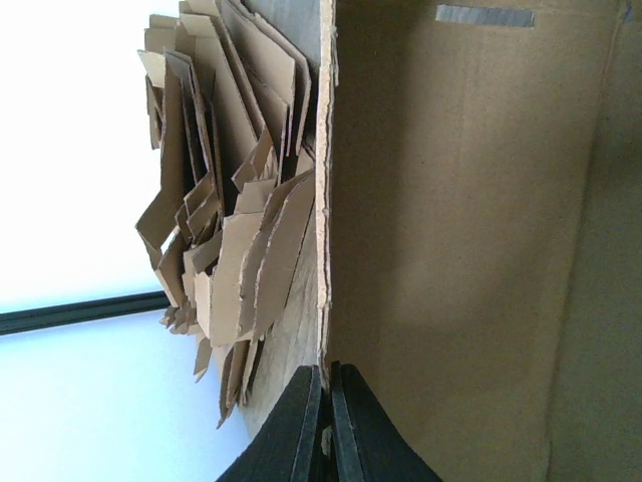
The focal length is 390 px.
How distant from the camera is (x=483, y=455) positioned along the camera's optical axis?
15.0cm

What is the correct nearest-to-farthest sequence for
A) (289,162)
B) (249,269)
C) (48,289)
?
(249,269)
(289,162)
(48,289)

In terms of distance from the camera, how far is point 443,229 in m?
0.128

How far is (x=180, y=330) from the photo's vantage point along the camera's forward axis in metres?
0.563

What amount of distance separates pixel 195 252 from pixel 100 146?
35.9 centimetres

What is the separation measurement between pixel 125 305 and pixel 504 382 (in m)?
0.818

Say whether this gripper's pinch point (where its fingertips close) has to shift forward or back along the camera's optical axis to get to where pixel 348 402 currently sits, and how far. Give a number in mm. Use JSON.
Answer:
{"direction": "back", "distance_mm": 24}

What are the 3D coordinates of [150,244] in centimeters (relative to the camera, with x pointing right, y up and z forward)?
(-14.9, 0.0, 33.6)

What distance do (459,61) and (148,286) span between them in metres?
0.828

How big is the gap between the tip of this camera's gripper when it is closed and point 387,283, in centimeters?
4.5

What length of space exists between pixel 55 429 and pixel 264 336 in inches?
16.54

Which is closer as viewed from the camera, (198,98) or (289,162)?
(289,162)

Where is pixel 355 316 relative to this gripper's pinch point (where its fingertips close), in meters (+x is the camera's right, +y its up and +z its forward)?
(0.009, 0.011, 0.034)

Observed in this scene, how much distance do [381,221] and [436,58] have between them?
0.053 m

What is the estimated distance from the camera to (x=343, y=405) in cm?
7.1

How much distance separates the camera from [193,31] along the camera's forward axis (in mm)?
460

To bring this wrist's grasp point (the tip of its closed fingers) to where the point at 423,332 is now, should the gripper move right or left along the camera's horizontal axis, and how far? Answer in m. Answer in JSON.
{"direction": "right", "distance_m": 0.033}

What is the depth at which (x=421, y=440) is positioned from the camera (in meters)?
0.142

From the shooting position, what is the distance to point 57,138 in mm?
556

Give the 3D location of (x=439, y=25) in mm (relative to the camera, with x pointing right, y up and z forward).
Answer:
(35, 66, 118)

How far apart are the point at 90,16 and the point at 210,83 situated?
162 millimetres

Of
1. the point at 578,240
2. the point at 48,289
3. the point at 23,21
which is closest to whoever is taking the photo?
the point at 578,240

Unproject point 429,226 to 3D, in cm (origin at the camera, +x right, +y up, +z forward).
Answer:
(3.4, 0.6, 12.8)

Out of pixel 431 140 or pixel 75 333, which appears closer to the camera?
pixel 431 140

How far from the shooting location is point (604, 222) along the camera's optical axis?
0.129 m

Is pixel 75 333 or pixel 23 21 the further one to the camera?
pixel 75 333

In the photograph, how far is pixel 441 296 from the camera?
13.2 centimetres
